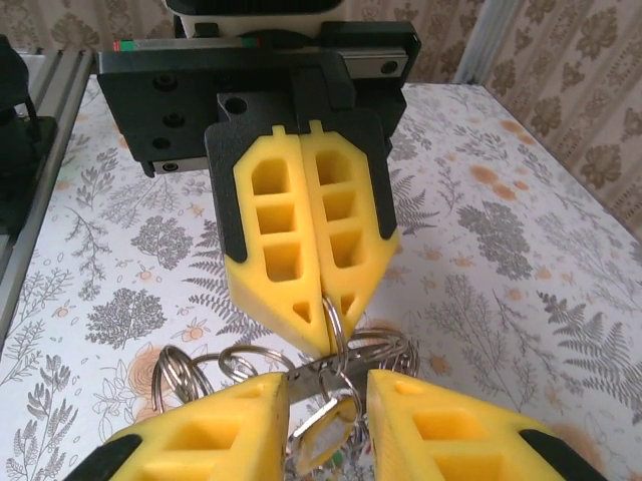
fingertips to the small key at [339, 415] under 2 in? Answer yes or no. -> Yes.
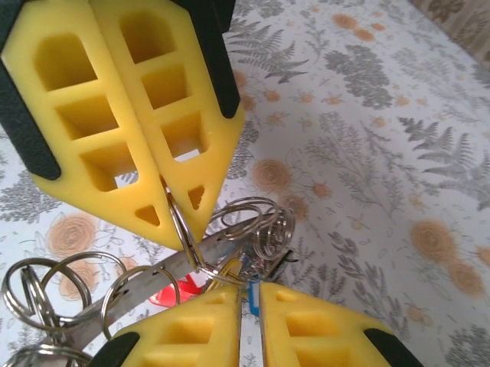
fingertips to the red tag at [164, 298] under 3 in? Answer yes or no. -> No.
